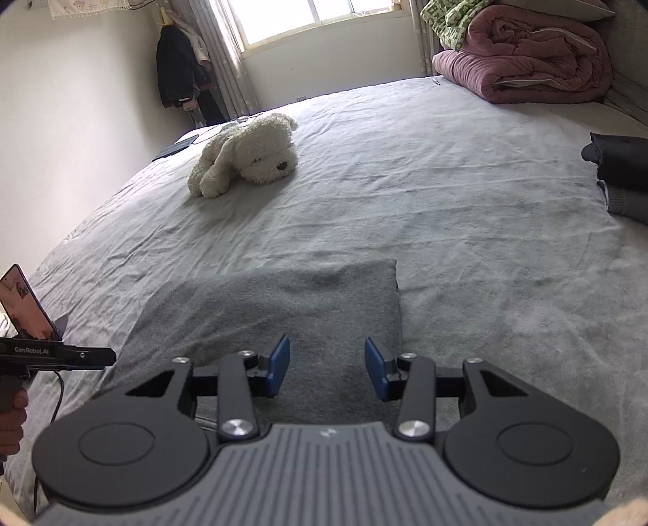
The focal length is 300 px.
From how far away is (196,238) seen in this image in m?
0.44

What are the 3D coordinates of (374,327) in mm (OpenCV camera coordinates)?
(33, 40, 199)

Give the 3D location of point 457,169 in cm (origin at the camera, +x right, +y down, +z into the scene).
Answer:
(18.7, -14.2, 38.6)

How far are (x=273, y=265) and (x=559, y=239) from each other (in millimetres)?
306

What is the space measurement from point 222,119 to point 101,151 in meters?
1.13

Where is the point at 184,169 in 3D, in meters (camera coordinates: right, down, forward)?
(-0.482, -0.337, 0.906)

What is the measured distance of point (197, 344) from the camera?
22.6 cm

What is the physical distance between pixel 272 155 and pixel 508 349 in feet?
1.57

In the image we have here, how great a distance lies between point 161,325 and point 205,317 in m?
0.06

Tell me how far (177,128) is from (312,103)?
166.9 centimetres

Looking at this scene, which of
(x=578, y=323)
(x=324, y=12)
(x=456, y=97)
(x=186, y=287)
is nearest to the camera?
(x=578, y=323)

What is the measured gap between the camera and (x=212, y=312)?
0.24 metres

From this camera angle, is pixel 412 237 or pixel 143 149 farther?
pixel 143 149

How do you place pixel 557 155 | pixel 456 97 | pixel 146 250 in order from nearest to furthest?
pixel 557 155 < pixel 146 250 < pixel 456 97

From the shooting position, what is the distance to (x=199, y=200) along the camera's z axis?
56.7 centimetres

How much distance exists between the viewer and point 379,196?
15.12 inches

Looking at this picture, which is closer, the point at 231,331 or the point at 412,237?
the point at 231,331

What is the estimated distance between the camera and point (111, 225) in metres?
0.71

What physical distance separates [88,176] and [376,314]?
6.827 feet

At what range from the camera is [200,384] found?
0.08 m

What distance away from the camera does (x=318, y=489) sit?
40 millimetres

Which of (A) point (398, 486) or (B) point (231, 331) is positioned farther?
(B) point (231, 331)

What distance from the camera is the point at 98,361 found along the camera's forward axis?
210 mm
